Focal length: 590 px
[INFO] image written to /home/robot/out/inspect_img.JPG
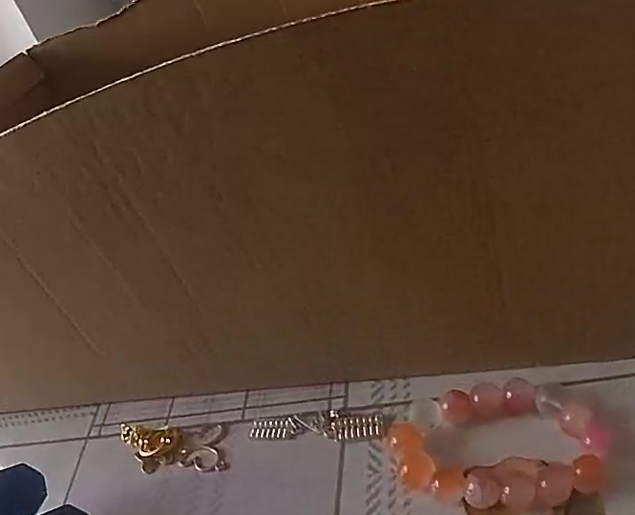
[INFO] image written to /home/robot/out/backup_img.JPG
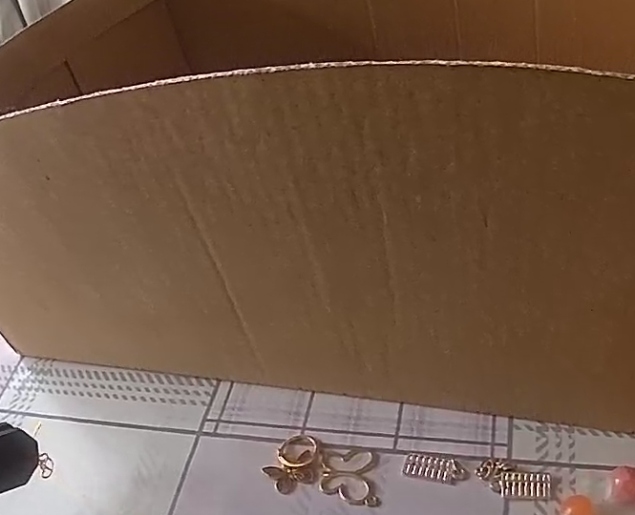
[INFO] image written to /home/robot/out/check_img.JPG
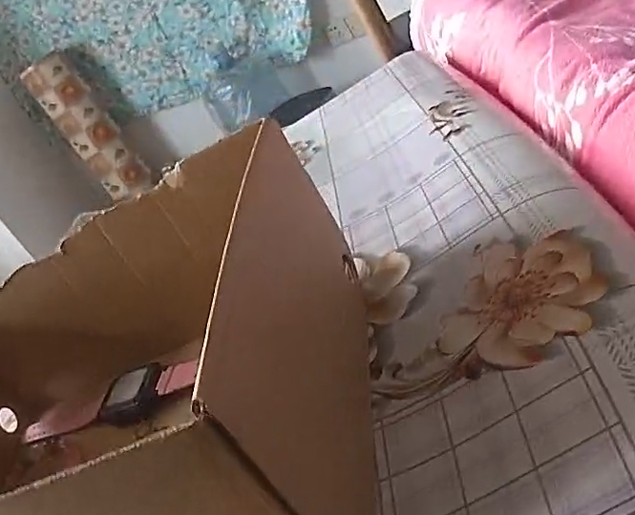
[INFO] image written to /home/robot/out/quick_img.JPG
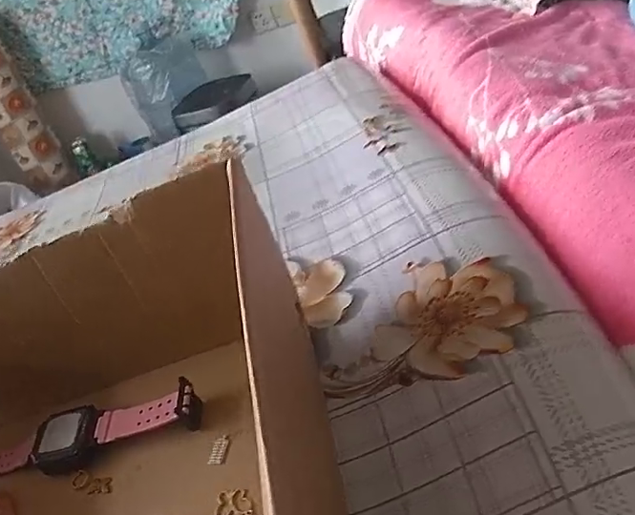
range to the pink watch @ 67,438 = 12.2 inches
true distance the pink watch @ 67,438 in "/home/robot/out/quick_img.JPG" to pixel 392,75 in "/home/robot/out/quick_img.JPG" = 21.9 inches
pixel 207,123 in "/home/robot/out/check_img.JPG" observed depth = 87.3 inches
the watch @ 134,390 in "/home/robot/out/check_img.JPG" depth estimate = 13.6 inches
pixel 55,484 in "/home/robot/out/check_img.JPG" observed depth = 5.5 inches
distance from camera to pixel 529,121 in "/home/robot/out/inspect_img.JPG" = 4.8 inches
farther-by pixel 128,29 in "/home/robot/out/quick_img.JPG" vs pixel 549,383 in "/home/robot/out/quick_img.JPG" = 68.6 inches
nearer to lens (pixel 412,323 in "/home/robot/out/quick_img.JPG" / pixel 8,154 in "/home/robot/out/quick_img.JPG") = pixel 412,323 in "/home/robot/out/quick_img.JPG"
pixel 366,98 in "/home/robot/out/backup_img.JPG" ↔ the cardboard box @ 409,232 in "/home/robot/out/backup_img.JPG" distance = 1.4 inches
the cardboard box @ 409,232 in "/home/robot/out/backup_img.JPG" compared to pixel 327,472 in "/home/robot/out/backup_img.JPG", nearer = the cardboard box @ 409,232 in "/home/robot/out/backup_img.JPG"
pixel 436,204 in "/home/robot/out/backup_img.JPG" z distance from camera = 4.8 inches
